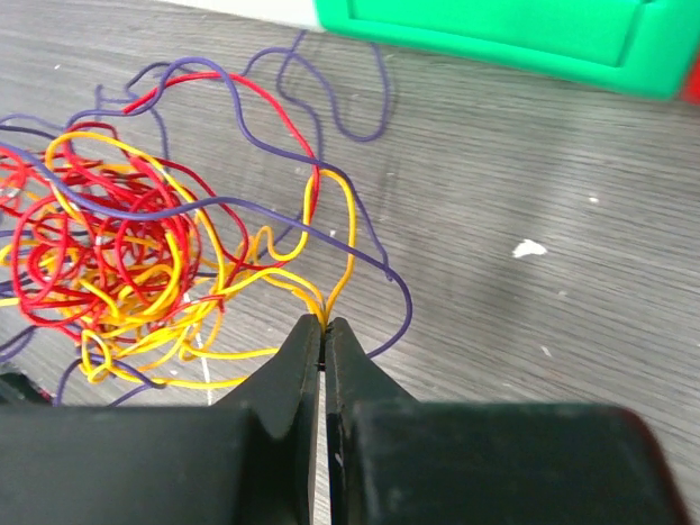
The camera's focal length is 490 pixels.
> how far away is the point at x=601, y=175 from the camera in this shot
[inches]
6.6 in
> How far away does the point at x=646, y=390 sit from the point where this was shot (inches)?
6.4 in
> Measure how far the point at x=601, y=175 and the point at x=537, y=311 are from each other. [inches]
2.0 in
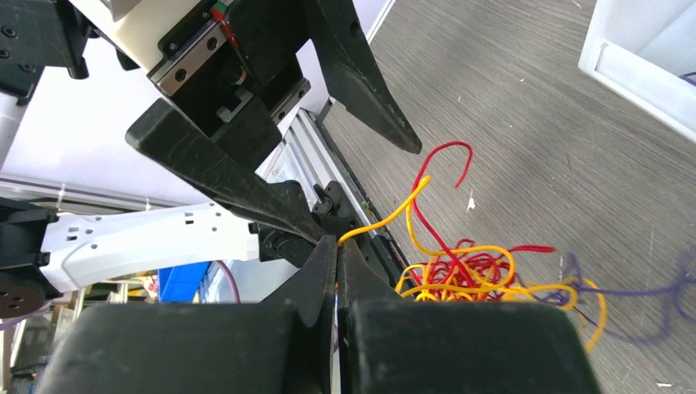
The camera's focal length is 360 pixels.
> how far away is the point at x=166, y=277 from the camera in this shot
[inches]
34.4 in
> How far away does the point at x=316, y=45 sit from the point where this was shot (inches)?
7.6 in
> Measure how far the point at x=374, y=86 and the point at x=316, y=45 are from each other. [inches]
1.5 in
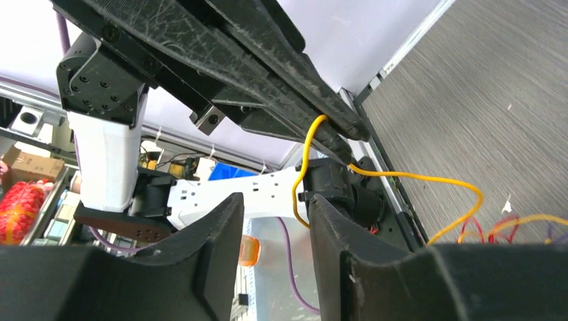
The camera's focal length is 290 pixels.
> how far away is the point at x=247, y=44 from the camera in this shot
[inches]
4.2 in
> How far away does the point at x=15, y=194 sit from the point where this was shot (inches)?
119.7 in
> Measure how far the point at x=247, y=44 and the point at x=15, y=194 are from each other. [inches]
160.3 in
